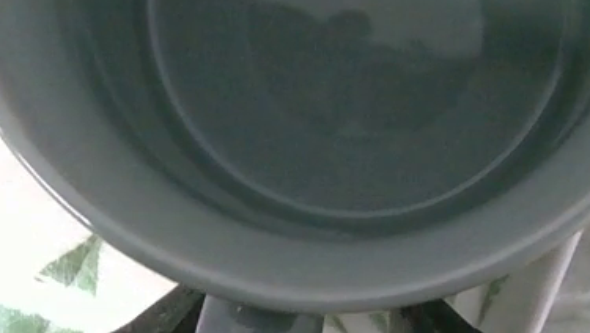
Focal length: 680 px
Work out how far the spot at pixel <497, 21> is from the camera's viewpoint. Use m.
0.147 m.
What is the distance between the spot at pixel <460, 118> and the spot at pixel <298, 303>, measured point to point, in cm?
8.3 cm.
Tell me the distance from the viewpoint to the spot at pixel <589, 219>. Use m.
0.073 m.
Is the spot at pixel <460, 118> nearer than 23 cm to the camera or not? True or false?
True.
